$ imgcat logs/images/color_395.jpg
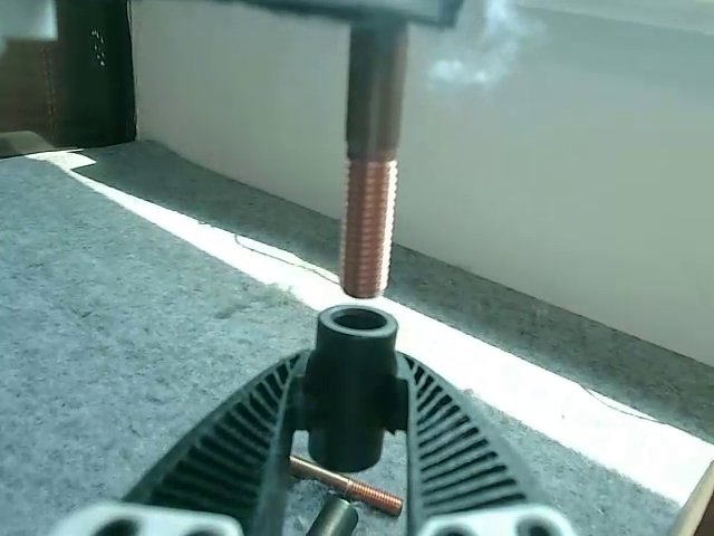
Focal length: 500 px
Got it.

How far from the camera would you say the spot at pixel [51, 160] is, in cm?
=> 63.2 cm
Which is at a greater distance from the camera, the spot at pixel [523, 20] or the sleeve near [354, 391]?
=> the spot at pixel [523, 20]
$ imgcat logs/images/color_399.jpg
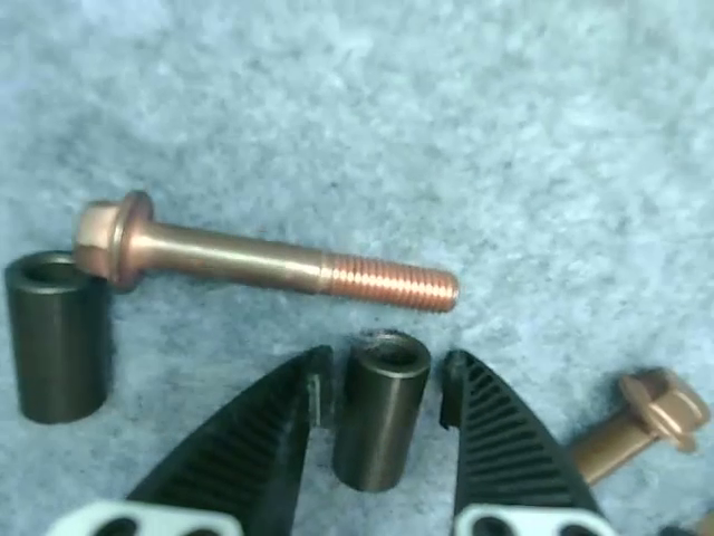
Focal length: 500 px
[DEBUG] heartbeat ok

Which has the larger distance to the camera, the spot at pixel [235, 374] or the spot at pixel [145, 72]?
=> the spot at pixel [235, 374]
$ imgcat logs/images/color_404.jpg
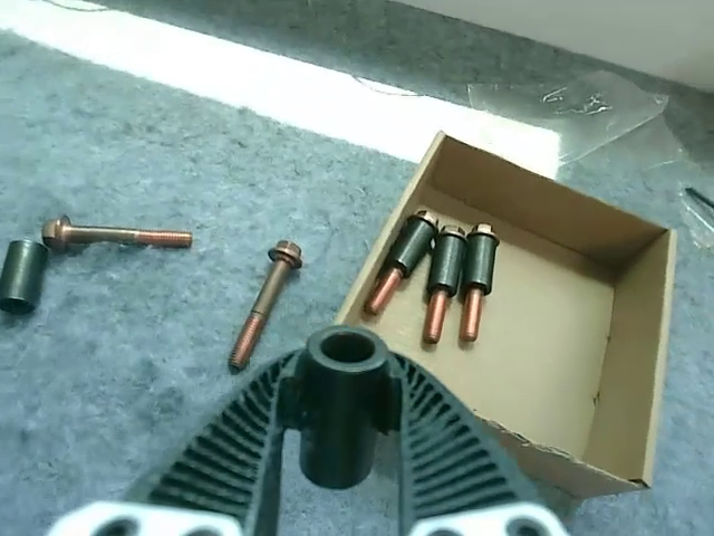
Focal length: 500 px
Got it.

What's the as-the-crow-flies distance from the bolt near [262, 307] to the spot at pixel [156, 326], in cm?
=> 5.6 cm
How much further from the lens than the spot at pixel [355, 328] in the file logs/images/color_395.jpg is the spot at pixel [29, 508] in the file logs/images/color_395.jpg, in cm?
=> 10.2 cm
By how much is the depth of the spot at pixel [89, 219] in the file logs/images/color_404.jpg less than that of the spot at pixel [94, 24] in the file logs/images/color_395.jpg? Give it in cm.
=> 35.7 cm
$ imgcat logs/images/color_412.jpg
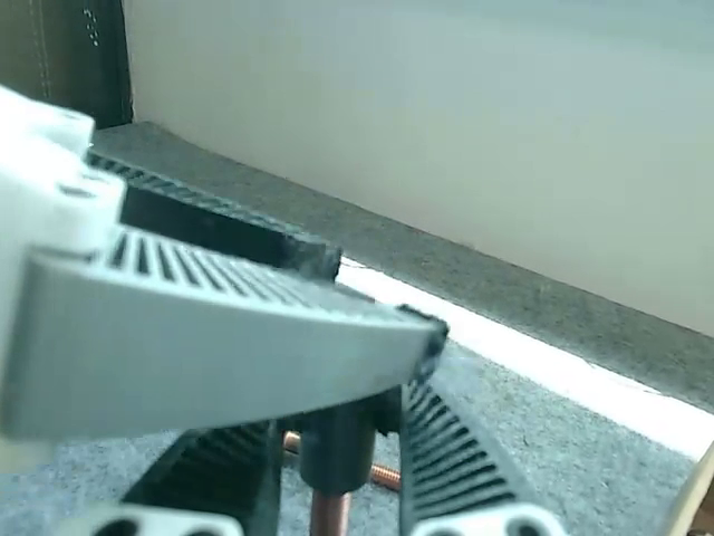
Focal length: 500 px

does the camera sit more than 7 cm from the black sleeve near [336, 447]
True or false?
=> true
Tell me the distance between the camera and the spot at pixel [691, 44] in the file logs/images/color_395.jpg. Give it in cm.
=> 37.6 cm
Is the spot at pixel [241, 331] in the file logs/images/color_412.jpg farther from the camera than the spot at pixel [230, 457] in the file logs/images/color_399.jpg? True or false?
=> false
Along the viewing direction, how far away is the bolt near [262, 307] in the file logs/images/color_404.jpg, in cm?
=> 27.6 cm
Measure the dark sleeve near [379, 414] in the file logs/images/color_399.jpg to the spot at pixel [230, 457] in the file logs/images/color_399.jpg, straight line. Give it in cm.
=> 3.3 cm
